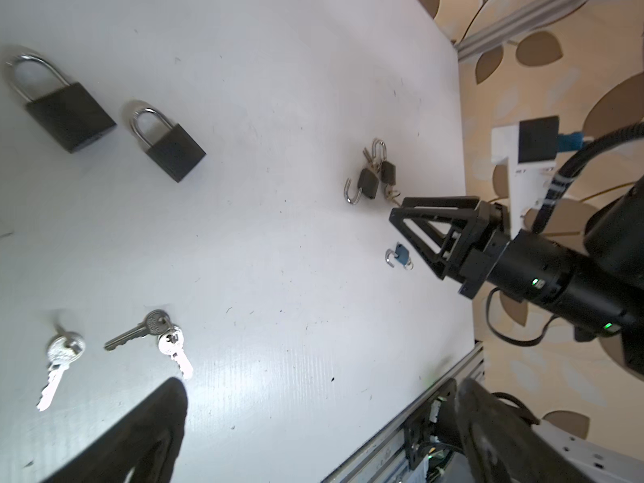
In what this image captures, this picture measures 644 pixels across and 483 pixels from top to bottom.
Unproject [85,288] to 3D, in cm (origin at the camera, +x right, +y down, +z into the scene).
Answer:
(-15.2, 2.8, 17.3)

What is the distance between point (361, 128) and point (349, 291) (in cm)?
21.7

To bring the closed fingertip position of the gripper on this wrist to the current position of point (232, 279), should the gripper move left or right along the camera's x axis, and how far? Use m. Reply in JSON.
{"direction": "left", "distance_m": 0.080}

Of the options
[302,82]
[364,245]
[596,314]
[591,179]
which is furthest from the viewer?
[591,179]

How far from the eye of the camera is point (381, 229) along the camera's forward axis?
0.407 m

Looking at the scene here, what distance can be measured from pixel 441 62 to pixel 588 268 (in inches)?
22.07

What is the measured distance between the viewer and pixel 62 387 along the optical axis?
0.164 meters

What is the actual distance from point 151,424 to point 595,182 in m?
0.803

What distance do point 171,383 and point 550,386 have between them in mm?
821

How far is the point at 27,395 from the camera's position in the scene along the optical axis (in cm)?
15.4

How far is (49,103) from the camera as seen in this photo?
6.20 inches

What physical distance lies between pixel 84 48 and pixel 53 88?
35mm

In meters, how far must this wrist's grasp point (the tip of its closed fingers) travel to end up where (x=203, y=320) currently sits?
0.162

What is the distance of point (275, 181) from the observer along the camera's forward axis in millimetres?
279

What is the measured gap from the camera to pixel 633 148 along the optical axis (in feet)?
1.707

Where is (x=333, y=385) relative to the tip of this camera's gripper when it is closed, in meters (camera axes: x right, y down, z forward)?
(0.014, 0.110, 0.227)

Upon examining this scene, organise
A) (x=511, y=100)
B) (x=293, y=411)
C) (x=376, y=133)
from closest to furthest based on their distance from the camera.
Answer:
(x=293, y=411) < (x=376, y=133) < (x=511, y=100)

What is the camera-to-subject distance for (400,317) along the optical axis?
0.432 m

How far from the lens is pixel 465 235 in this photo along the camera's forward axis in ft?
0.779

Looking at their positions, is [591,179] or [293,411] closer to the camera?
[293,411]

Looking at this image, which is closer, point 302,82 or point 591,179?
point 302,82

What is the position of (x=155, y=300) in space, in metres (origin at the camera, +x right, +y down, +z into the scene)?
(-0.123, 0.041, 0.200)

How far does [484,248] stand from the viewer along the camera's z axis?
0.767 feet

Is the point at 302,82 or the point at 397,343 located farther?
the point at 397,343

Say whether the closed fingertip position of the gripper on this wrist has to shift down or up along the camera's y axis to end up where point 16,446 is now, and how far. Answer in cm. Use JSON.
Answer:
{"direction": "down", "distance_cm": 5.6}

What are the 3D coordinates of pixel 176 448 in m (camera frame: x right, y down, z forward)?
(-0.048, 0.064, 0.089)

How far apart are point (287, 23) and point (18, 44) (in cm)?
23.5
